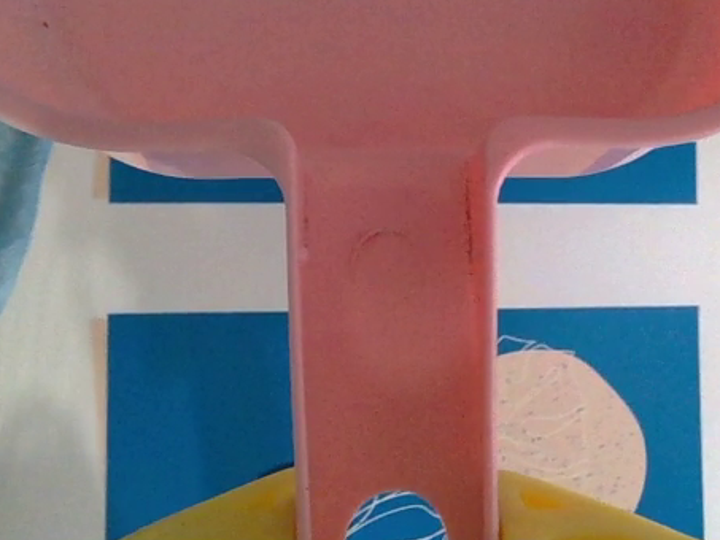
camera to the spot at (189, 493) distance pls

Roughly 62.8 cm from the viewpoint.

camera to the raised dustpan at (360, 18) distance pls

Roughly 11.9 cm from the viewpoint.

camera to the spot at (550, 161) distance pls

Roughly 8.4 cm from the viewpoint.

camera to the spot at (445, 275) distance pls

Roughly 8.0 cm from the viewpoint.

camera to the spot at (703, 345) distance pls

Roughly 65.3 cm from the viewpoint.

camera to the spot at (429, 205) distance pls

Roughly 8.1 cm from the viewpoint.

